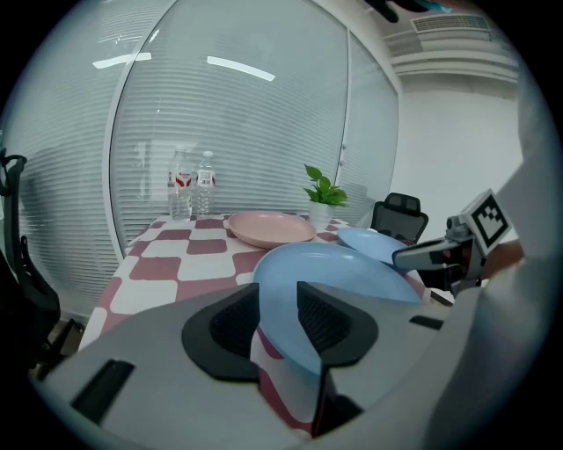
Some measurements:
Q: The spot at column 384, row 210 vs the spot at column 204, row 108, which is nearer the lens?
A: The spot at column 204, row 108
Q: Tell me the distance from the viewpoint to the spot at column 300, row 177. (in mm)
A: Around 654 millimetres
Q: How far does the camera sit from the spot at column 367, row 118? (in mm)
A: Around 748 millimetres
